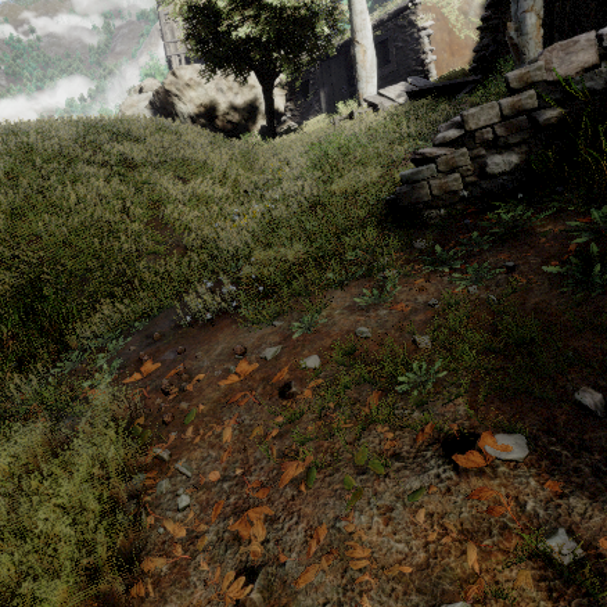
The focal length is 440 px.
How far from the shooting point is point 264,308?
10.0 ft

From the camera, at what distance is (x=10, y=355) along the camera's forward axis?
11.6 feet

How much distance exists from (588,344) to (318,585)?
1.29 metres

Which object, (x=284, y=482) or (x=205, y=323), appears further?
(x=205, y=323)

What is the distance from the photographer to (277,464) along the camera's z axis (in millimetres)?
1781

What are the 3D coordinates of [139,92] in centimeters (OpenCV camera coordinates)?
(-986, -1267, 2462)

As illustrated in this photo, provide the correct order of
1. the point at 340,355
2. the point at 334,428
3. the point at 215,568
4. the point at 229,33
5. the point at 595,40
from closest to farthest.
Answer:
the point at 215,568 < the point at 334,428 < the point at 340,355 < the point at 595,40 < the point at 229,33

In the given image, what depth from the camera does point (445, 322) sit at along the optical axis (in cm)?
220

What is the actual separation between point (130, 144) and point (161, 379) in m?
5.49

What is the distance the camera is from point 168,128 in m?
9.56

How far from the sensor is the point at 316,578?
1367 mm

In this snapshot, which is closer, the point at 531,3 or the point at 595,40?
the point at 595,40

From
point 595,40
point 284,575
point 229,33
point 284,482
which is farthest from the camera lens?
point 229,33

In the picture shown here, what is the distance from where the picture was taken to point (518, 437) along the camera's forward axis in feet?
5.05

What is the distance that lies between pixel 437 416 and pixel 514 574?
562 mm

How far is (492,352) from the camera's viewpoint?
1919mm

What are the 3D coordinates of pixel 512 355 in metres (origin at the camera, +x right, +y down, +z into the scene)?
(0.79, 0.19, 1.84)

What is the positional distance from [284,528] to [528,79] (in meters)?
2.98

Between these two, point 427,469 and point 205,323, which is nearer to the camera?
point 427,469

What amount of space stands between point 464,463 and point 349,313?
1.16 metres

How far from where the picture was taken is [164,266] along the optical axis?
4.55 m

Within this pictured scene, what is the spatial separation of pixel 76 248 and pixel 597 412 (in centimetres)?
443

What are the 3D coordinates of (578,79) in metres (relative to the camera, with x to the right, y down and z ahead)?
(1.71, -1.42, 2.88)
